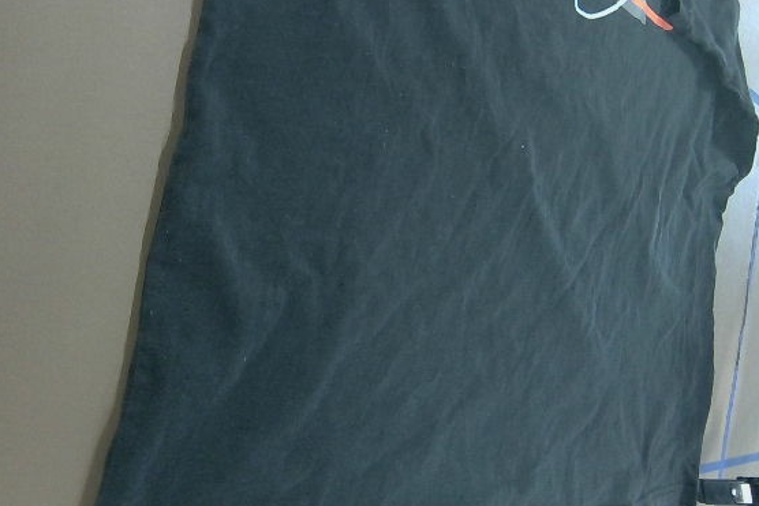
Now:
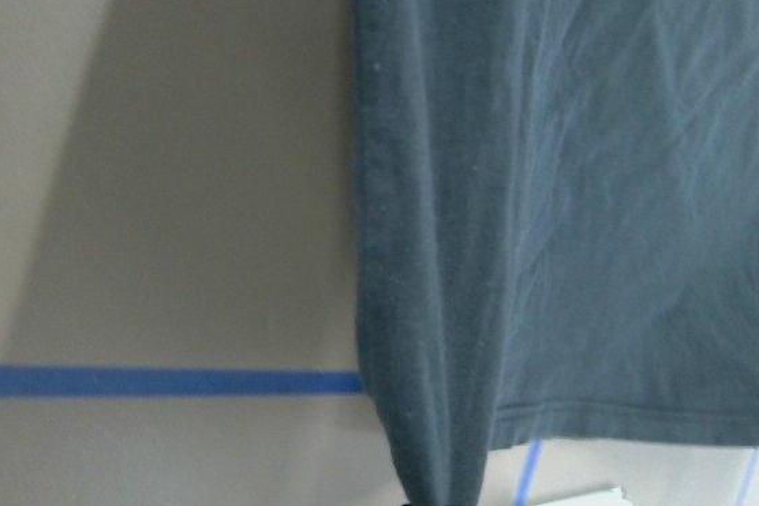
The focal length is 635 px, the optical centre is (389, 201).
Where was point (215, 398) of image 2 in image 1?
out of view
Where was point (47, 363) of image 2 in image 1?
out of view
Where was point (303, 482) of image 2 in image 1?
out of view
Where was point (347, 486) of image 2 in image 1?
out of view
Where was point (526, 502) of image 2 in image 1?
out of view
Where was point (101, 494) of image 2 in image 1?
out of view
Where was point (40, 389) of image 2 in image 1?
out of view
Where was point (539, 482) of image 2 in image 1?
out of view
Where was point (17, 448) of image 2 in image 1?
out of view
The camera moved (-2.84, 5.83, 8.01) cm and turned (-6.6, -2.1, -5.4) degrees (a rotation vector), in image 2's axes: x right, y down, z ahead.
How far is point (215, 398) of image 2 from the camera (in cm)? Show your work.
Match in image 1: out of view, so can't triangulate
Depth by eye ≈ 22.5 cm
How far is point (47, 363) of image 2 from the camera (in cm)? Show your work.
Match in image 1: out of view, so can't triangulate
Depth by eye ≈ 18.7 cm
